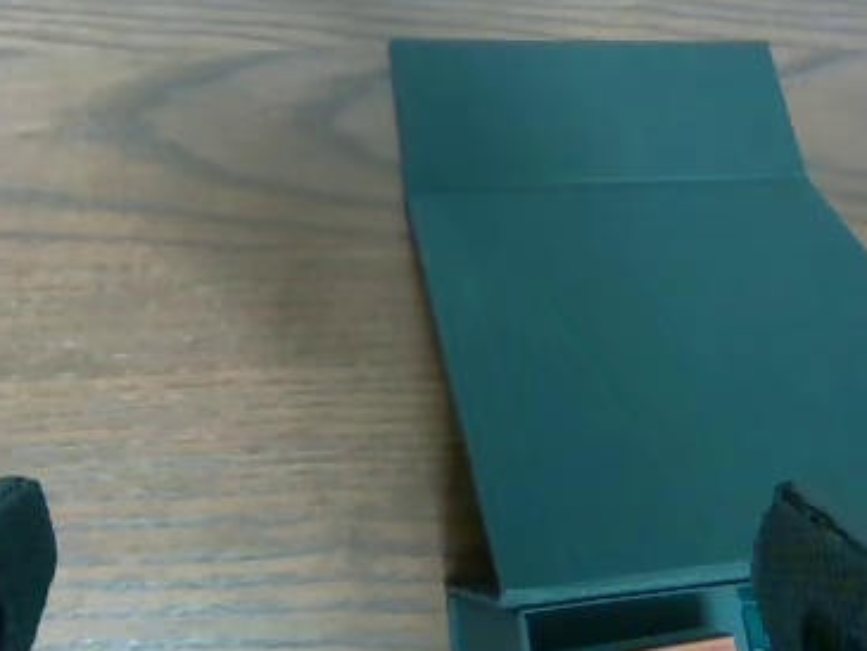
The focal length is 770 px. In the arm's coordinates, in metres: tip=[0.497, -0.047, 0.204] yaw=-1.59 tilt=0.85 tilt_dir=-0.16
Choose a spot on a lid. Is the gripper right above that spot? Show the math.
Lid: pixel (694, 357)
Going straight down, the gripper lands at: (306, 544)
Offset right in the image ~ 0.139 m
Offset up in the image ~ 0.066 m
Image right, in the arm's axes = (cos(yaw), sin(yaw)) = (cos(-1.59), sin(-1.59)) = (-0.019, -1.000)
Image up, in the arm's axes = (-sin(yaw), cos(yaw)) = (1.000, -0.019)
Move = offset right * image right + offset up * image up = 0.139 * (-0.019, -1.000) + 0.066 * (1.000, -0.019) = (0.063, -0.140) m
Target = tip + move = (0.497, -0.047) + (0.063, -0.140) = (0.560, -0.187) m
Length of the move = sqrt(0.063**2 + (-0.140)**2) = 0.154 m
Lined up (within 0.02 m)? 0.154 >= 0.02, so no
